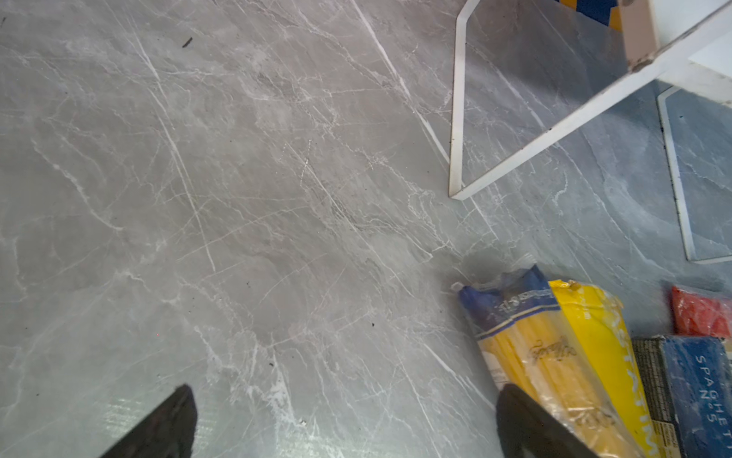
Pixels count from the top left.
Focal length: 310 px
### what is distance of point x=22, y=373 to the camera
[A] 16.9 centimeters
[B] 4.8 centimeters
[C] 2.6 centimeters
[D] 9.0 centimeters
[A]

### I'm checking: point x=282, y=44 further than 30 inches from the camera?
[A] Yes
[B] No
[B]

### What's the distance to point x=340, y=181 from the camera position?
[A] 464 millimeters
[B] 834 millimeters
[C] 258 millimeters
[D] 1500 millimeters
[C]

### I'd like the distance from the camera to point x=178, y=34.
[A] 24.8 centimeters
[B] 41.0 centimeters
[A]

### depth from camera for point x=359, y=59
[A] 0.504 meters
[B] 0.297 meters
[B]

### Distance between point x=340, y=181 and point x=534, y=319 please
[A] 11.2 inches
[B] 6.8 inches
[B]

